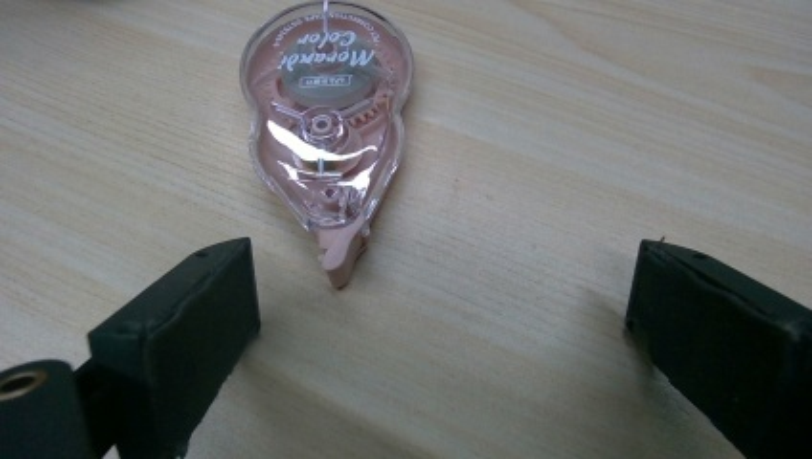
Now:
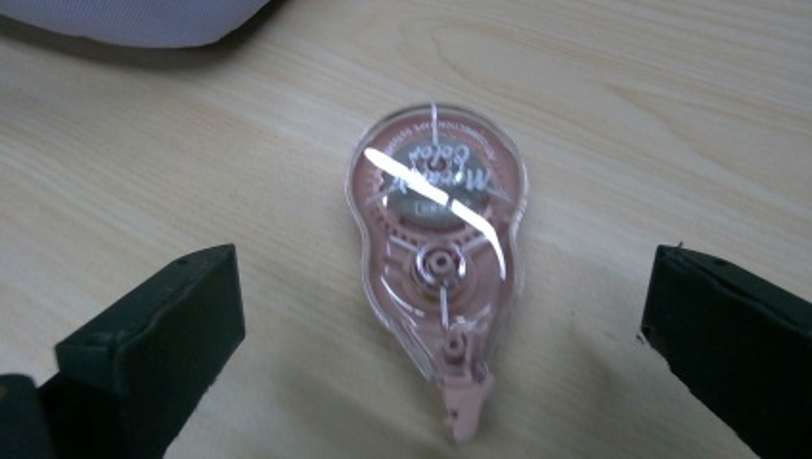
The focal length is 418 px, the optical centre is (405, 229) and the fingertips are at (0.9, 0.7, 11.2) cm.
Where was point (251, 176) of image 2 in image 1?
[155, 81]
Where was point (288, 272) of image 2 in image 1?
[186, 159]
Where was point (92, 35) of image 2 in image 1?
out of view
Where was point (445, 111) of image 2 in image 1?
[335, 6]
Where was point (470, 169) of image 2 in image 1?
[354, 50]
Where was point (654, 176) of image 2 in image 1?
[539, 67]
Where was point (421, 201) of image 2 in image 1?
[306, 76]
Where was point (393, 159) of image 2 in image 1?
[282, 45]
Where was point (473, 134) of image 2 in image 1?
[361, 22]
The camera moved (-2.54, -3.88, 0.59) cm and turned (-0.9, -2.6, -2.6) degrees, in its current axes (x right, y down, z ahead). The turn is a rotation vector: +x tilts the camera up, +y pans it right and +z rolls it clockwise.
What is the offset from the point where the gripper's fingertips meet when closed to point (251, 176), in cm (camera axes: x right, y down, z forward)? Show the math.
Same point in image 1: (155, 81)
Lens distortion: small
Without the rotation = (155, 81) rotated by (0.9, 2.6, 2.6) degrees = (186, 67)
Parallax in y = 67 - 176 = -109 px
Pixels from centre = 67 - 229 = -162 px
Depth = (focal length × move down - pixels from centre × move ahead) / parallax = (418 × (-3.88) - (-162) × 0.59) / (-109) = (-1621.84 - (-95.58)) / (-109) = -1526.26 / (-109) = 14.0 cm
Right of the camera = (x - centre x) × depth / focal length = (251 - 405) × 14.0 / 418 = -5.2 cm
Down from the camera = (y - centre y) × depth / focal length = (176 - 229) × 14.0 / 418 = -1.8 cm
Offset = (right, down, depth) - fingertips = (-5.2, -1.8, 14.0) - (0.9, 0.7, 11.2) = (-6.1, -2.5, 2.8) cm
Would closing now pinch that exact spot? no
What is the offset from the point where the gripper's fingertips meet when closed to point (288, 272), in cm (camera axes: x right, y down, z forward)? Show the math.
Same point in image 1: (186, 159)
Lens distortion: small
Without the rotation = (186, 159) rotated by (0.9, 2.6, 2.6) degrees = (212, 145)
Parallax in y = 145 - 272 = -127 px
Pixels from centre = 145 - 229 = -84 px
Depth = (focal length × move down - pixels from centre × move ahead) / parallax = (418 × (-3.88) - (-84) × 0.59) / (-127) = (-1621.84 - (-49.56)) / (-127) = -1572.28 / (-127) = 12.4 cm
Right of the camera = (x - centre x) × depth / focal length = (288 - 405) × 12.4 / 418 = -3.5 cm
Down from the camera = (y - centre y) × depth / focal length = (272 - 229) × 12.4 / 418 = 1.3 cm
Offset = (right, down, depth) - fingertips = (-3.5, 1.3, 12.4) - (0.9, 0.7, 11.2) = (-4.4, 0.6, 1.2) cm
Would closing now pinch that exact spot? maybe
